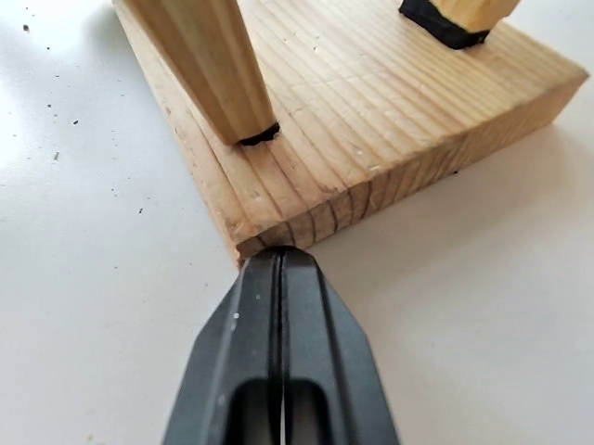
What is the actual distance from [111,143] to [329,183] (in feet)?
0.382

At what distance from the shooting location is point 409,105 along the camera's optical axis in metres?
0.110

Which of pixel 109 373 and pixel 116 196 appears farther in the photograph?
pixel 116 196

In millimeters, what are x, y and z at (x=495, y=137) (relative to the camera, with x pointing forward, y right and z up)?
(121, 89, 43)

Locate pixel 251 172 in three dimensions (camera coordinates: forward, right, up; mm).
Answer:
(97, -12, 23)

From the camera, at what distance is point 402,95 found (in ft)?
0.371

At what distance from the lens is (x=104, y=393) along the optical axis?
0.299 ft

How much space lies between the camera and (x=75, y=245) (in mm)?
117

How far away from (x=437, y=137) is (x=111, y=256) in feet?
0.437

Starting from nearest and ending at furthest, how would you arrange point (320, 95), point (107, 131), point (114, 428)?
point (114, 428)
point (320, 95)
point (107, 131)

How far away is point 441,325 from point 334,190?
0.059 m

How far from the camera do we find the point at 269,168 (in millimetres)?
98

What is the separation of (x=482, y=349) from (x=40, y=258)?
169 mm

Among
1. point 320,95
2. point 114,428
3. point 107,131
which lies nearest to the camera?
point 114,428

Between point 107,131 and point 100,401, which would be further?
point 107,131

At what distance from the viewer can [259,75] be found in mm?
90

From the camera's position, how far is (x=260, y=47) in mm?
137

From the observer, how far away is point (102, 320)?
0.335ft

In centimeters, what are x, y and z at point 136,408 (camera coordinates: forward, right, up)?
(8.8, -4.7, -5.3)

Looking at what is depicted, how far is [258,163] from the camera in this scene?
0.325 feet

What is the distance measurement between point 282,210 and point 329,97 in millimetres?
58

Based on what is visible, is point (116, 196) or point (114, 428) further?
point (116, 196)

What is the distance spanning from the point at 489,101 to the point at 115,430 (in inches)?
6.92
